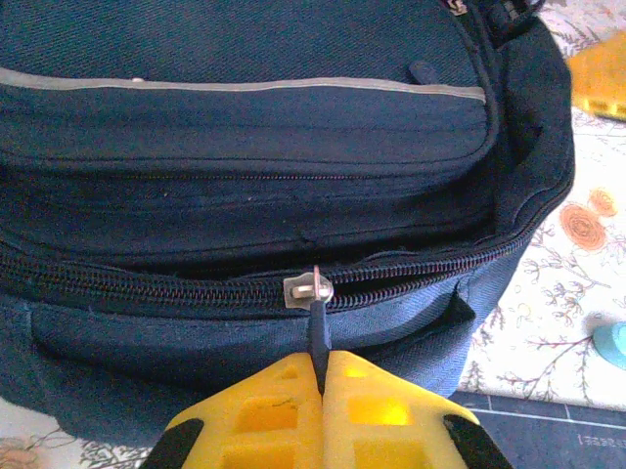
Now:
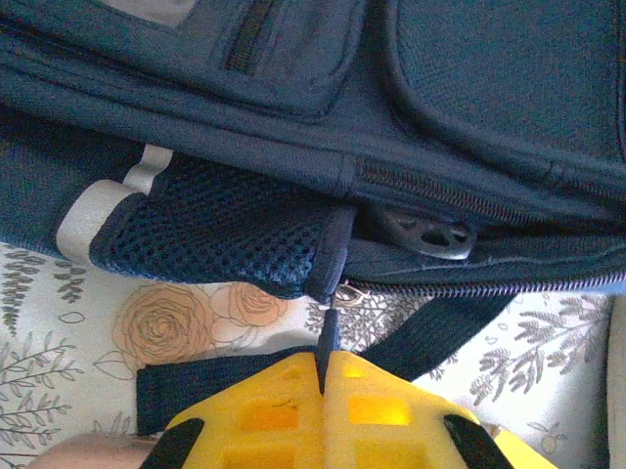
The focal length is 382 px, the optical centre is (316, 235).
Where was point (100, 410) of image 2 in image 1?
out of view
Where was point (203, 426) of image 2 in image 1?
on the gripper
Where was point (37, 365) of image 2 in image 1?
out of view
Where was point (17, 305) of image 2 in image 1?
out of view
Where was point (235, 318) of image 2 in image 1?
out of view
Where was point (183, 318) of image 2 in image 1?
out of view
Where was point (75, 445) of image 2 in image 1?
out of view
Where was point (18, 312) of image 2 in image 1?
out of view
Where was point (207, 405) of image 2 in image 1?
on the gripper
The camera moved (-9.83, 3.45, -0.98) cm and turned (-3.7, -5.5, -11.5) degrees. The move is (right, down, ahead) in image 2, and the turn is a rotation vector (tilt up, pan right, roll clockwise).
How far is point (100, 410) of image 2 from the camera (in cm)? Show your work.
Same point in image 1: out of view, so can't triangulate
Depth ≈ 14.6 cm
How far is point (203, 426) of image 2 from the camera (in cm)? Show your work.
Same point in image 1: it moves with the camera, so can't triangulate
Depth ≈ 6.2 cm
